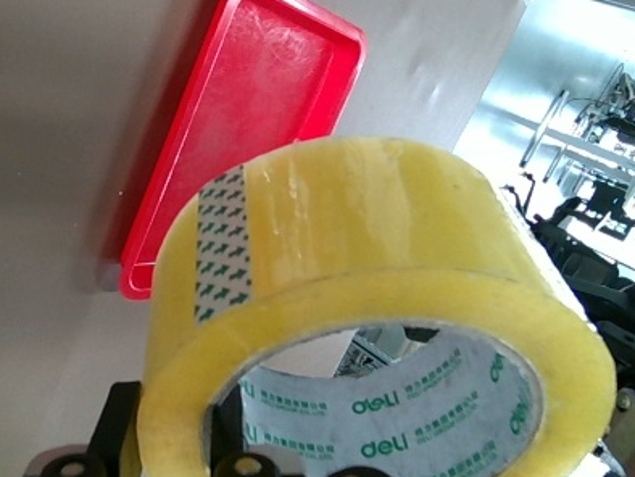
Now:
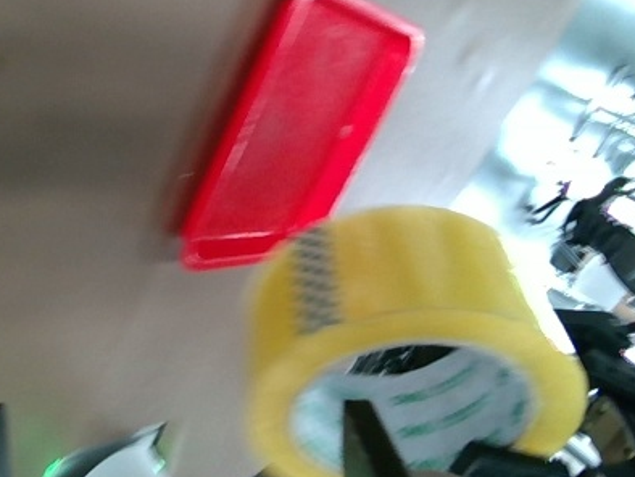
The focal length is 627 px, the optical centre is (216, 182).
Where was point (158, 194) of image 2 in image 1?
[89, 214]
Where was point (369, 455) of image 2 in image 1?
on the gripper
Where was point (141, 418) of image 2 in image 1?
hidden
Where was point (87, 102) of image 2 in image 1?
out of view
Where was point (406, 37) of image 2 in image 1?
[352, 43]
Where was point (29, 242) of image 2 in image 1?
out of view
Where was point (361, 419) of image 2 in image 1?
on the gripper
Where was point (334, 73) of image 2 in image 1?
[278, 81]
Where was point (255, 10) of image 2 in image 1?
[186, 8]
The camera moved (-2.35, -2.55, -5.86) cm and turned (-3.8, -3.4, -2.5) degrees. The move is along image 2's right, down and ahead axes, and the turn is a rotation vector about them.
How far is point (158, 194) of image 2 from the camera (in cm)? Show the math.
In image 1: (89, 214)
Lens distortion: small
Corrected for the turn = (89, 214) rotated by (3.8, 3.4, 2.5) degrees = (127, 168)
Shift in x = 127 - 158 = -31 px
Pixels from centre = 127 - 216 = -89 px
Depth = (focal length * move right - pixels from centre * move ahead) / shift = (627 * (-2.35) - (-89) * (-5.86)) / (-31) = (-1473.45 - 521.54) / (-31) = -1994.99 / (-31) = 64.4 cm
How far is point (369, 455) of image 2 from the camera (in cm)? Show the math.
In image 1: it moves with the camera, so can't triangulate
Depth: about 12.3 cm
